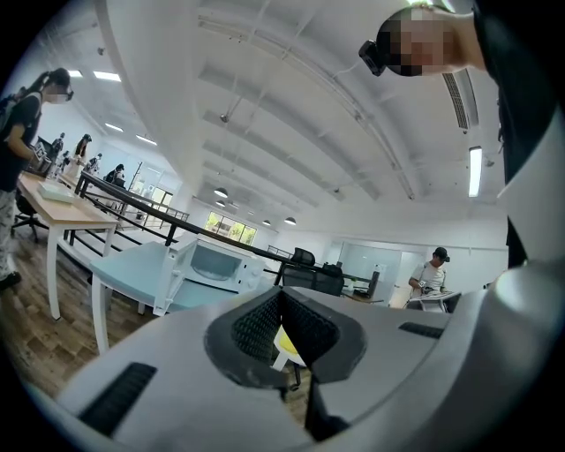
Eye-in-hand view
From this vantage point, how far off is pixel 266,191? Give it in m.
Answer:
6.002 m
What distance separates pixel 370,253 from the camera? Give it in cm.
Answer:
457.0 cm
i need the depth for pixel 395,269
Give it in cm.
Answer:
387.0 cm
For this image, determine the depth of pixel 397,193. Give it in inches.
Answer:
126.6 in
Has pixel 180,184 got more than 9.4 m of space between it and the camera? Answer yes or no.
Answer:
no
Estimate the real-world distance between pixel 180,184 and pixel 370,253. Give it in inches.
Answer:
321.4 in
